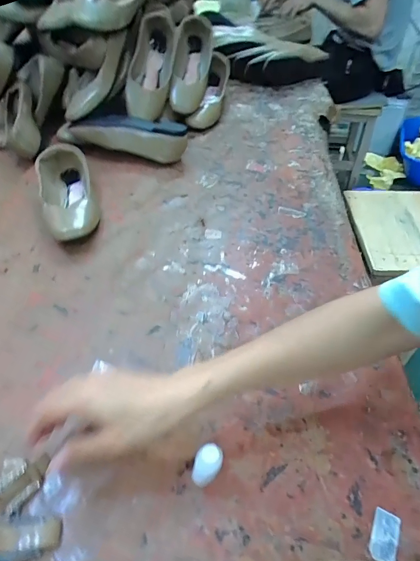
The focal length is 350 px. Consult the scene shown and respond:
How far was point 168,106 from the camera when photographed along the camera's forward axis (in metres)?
0.83

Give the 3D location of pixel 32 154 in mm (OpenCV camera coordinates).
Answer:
(-359, -254, 726)

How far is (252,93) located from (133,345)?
80.3 centimetres

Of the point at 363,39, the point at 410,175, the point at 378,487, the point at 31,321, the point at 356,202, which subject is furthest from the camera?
the point at 410,175

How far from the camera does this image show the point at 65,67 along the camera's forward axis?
2.648 ft

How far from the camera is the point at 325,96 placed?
94.1 cm

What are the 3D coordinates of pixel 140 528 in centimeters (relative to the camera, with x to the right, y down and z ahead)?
(-6.1, 21.5, 30.1)

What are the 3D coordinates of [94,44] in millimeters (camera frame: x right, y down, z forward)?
(-228, -466, 714)

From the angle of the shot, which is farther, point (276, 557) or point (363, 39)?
point (363, 39)

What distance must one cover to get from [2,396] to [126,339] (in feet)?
0.48

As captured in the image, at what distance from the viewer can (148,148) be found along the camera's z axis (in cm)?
72.2

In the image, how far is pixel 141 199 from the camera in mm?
642

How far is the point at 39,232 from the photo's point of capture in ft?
1.89

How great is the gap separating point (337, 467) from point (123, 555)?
207mm

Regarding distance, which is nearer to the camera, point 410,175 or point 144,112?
point 144,112

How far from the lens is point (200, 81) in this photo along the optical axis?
2.937 feet

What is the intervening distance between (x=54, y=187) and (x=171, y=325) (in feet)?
1.22

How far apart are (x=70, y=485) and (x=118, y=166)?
0.60 metres

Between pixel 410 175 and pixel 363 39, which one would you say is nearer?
pixel 363 39

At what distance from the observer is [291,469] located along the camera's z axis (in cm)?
33.2

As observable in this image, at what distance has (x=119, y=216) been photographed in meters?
0.62

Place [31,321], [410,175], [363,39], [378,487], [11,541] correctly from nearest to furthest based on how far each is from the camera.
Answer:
[11,541] → [378,487] → [31,321] → [363,39] → [410,175]

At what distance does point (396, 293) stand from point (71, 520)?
34.5 cm
